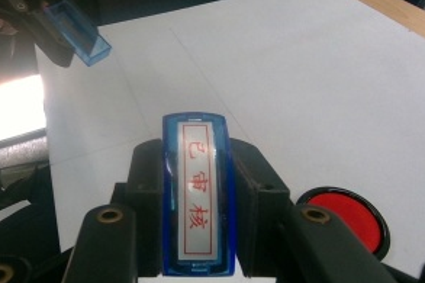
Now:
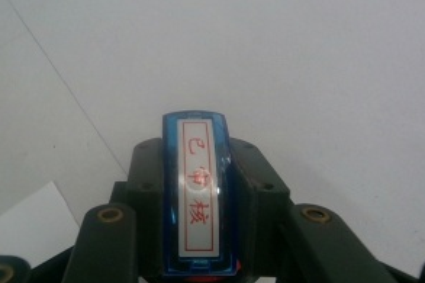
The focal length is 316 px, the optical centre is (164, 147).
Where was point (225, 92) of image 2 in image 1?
[351, 170]
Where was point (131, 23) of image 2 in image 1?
[292, 121]
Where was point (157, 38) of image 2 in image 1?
[309, 132]
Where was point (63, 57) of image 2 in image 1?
[251, 130]
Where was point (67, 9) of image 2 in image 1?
[252, 105]
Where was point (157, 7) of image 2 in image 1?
[308, 116]
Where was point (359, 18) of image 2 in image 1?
out of view
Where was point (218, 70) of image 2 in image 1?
[347, 157]
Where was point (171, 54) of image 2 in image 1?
[318, 143]
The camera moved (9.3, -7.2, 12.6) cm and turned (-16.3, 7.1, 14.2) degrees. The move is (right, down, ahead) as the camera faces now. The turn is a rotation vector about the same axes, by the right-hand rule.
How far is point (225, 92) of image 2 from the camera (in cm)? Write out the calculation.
In image 1: (351, 170)
Lens distortion: small
Corrected for the turn = (351, 170) rotated by (16.3, -7.1, -14.2) degrees = (297, 40)
Parallax in x = 297 - 225 = 72 px
Pixels from centre = 297 - 164 = 133 px
Depth = (focal length * move right - pixels from centre * move ahead) / parallax = (316 * 9.3 - 133 * 12.6) / 72 = (2938.8 - 1675.8) / 72 = 1263 / 72 = 17.5 cm
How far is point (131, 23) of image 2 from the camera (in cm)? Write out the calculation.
In image 1: (292, 121)
Lens distortion: small
Corrected for the turn = (292, 121) rotated by (16.3, -7.1, -14.2) degrees = (235, 2)
Parallax in x = 235 - 131 = 104 px
Pixels from centre = 235 - 164 = 71 px
Depth = (focal length * move right - pixels from centre * move ahead) / parallax = (316 * 9.3 - 71 * 12.6) / 104 = (2938.8 - 894.6) / 104 = 2044.2 / 104 = 19.7 cm
